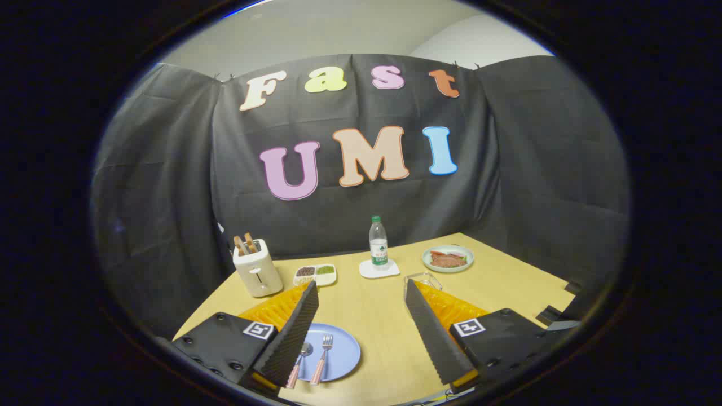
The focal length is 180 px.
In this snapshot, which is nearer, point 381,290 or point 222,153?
point 381,290

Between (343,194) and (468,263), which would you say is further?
(343,194)

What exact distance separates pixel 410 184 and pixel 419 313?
0.877 m

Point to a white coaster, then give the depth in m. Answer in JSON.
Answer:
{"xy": [376, 272], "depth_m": 0.651}

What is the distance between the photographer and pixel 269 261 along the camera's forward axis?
20.73 inches

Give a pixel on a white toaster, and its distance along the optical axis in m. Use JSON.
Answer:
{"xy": [257, 272], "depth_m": 0.473}

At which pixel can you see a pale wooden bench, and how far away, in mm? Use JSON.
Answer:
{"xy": [378, 316], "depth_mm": 416}

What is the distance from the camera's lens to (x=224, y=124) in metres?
0.747

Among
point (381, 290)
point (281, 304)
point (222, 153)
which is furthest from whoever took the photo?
point (222, 153)

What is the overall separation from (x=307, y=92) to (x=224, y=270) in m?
1.308

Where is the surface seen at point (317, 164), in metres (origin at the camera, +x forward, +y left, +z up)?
(0.862, 0.236, 0.260)

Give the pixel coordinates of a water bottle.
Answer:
[378,243]

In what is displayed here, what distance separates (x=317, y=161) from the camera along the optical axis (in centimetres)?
86.1

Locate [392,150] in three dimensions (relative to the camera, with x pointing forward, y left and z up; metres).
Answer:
(0.894, -0.138, 0.353)

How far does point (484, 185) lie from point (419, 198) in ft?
1.372

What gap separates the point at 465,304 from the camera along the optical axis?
0.297 feet

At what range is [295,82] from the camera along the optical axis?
0.770 m

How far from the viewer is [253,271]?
0.469m

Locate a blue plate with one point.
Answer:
(344, 352)

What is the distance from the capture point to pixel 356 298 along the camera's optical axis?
51.2 cm

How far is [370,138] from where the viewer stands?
0.873 meters

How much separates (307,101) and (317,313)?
1098mm

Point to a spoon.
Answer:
(304, 353)
